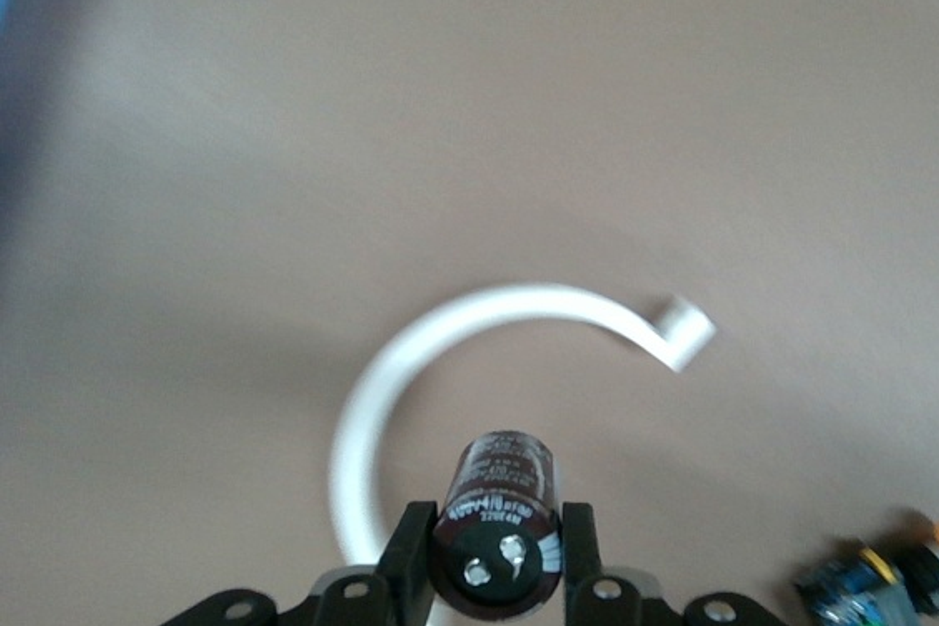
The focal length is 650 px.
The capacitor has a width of 2.7 centimetres.
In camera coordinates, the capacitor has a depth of 13.5 centimetres.
